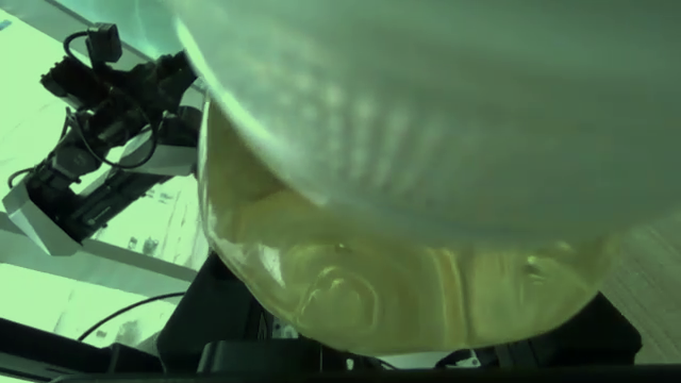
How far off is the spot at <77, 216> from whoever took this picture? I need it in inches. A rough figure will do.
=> 22 in
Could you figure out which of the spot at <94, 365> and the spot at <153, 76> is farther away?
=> the spot at <153, 76>
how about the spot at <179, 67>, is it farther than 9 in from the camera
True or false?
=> true
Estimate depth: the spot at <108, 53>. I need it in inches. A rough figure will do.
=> 18 in
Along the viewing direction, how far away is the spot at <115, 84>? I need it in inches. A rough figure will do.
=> 18 in
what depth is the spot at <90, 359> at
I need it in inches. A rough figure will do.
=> 12 in
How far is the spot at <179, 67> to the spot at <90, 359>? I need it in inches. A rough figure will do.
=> 15 in
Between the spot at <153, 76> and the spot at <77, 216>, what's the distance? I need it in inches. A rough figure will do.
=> 11 in
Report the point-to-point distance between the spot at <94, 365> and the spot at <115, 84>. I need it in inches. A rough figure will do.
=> 14 in
